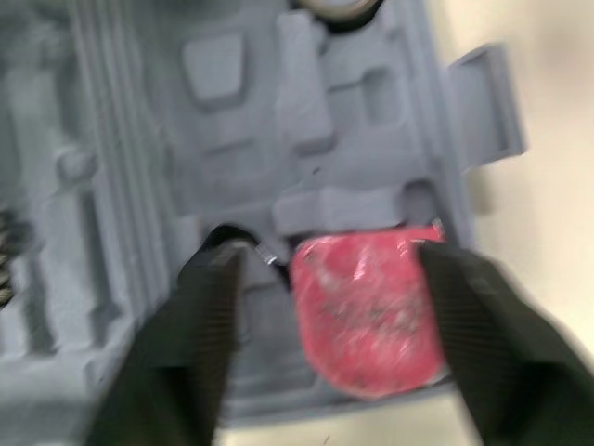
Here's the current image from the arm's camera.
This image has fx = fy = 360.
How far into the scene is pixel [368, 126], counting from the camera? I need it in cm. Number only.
13.9

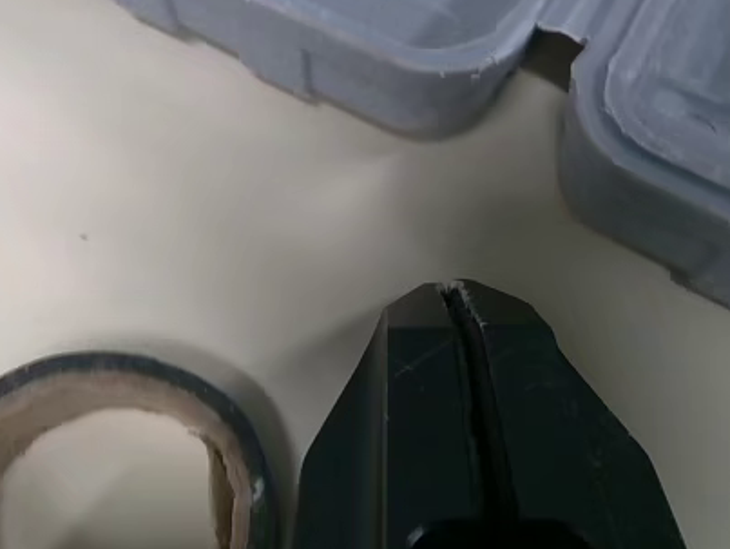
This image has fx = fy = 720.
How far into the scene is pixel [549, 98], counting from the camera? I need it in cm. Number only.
11.1

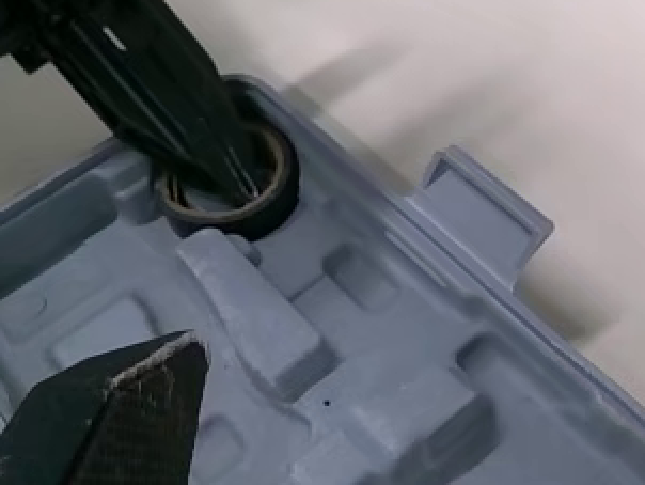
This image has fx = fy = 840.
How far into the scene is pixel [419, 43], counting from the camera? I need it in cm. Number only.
29.6

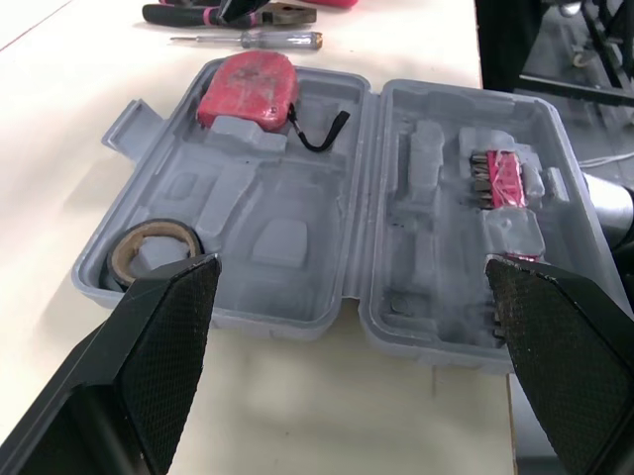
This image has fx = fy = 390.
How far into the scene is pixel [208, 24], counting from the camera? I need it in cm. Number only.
34.5

